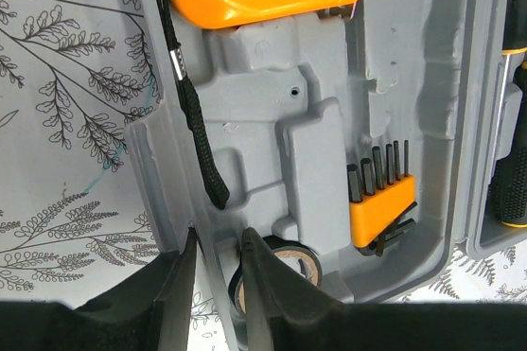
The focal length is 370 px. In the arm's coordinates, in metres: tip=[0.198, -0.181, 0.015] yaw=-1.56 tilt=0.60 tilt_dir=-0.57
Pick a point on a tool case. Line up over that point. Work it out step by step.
Tool case: pixel (303, 91)
Going straight down, the gripper lands at: (217, 234)
Error right in the picture: about 0.031 m
Error up in the picture: about 0.056 m
Picture right, in the arm's axes = (cos(yaw), sin(yaw)) = (cos(-1.56), sin(-1.56)) = (0.011, -1.000)
Picture up, in the arm's axes = (-sin(yaw), cos(yaw)) = (1.000, 0.011)
Move = error right * picture right + error up * picture up = 0.031 * (0.011, -1.000) + 0.056 * (1.000, 0.011) = (0.056, -0.030) m
Target = tip + move = (0.198, -0.181) + (0.056, -0.030) = (0.254, -0.211) m
Distance to move = sqrt(0.056^2 + (-0.030)^2) = 0.064 m
Lined up already (within 0.02 m)? 0.064 >= 0.02, so no
